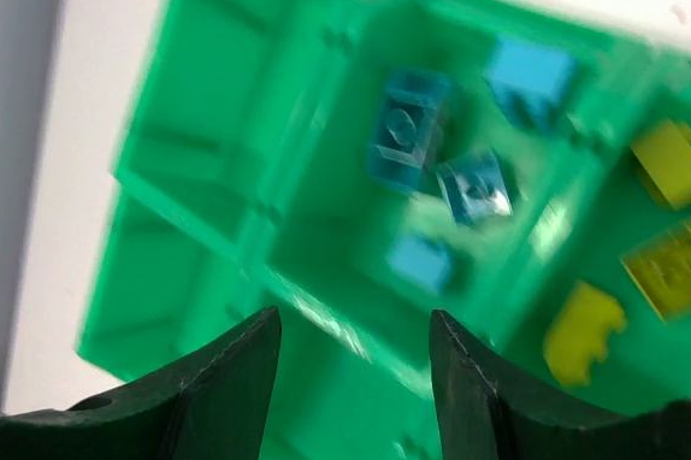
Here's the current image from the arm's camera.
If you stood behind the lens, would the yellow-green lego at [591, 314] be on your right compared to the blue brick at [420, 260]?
yes

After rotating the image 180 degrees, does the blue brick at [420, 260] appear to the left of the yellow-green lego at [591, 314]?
no

